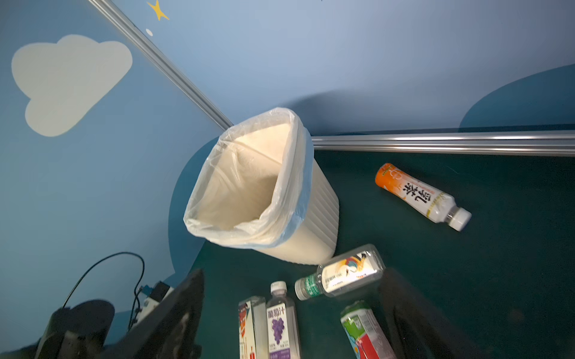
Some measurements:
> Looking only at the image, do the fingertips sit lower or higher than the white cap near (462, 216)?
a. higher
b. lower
b
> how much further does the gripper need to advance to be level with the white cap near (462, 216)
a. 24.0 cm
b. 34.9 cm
a
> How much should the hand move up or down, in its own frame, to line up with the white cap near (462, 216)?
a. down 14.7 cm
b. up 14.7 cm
a
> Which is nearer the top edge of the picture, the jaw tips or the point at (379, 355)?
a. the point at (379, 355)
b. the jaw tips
b
